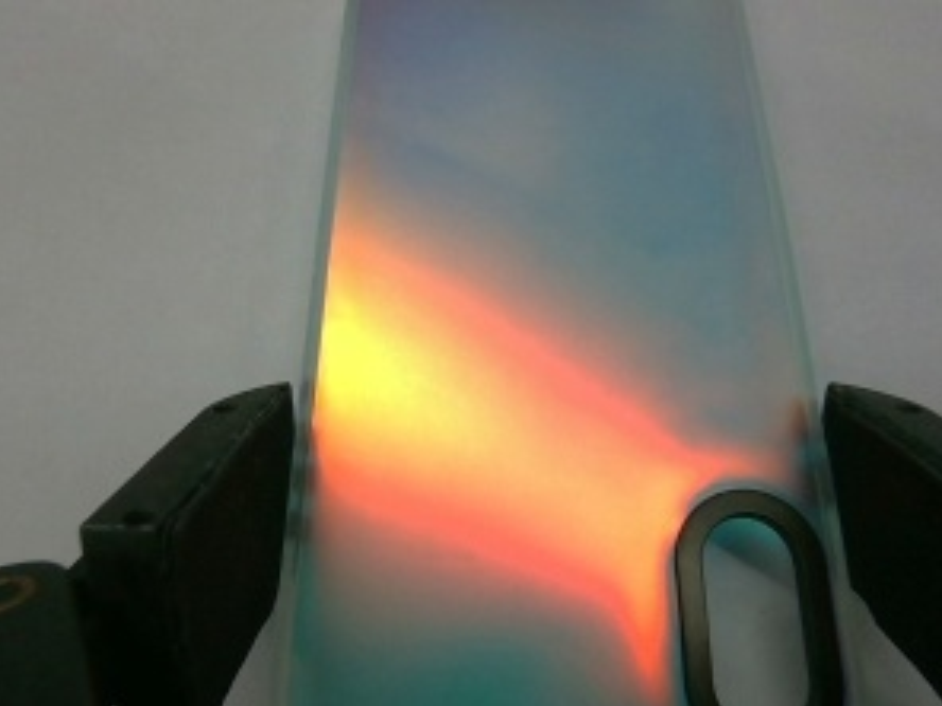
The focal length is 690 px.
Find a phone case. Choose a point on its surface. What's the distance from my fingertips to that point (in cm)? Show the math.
Where the fingertips would meet: at (549, 421), depth ≈ 11.2 cm
Phone case: at (564, 504), depth ≈ 8.8 cm
Ahead = object depth − fingertip depth = 8.8 − 11.2 = -2.4 cm
Right of the fingertips ≈ 0.0 cm
Down from the fingertips ≈ 0.9 cm
Total distance = √(ahead² + right² + down²) = √((-2.4)² + 0.0² + 0.9²) = 2.6 cm
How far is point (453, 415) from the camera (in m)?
0.096
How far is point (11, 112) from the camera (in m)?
0.135
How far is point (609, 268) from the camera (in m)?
0.119
